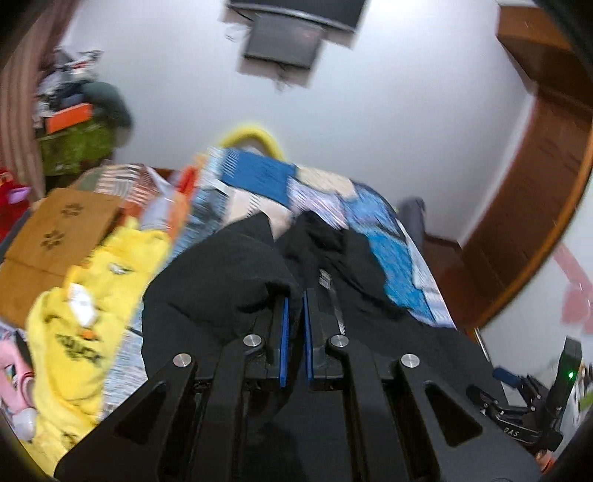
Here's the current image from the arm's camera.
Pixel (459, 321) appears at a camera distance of 46.2 inches.
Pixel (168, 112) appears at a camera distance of 42.2 inches.
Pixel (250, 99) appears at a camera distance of 43.3 inches.
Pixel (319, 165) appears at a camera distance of 55.1 inches.
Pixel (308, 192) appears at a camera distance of 26.5 inches.
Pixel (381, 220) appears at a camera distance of 25.4 inches.
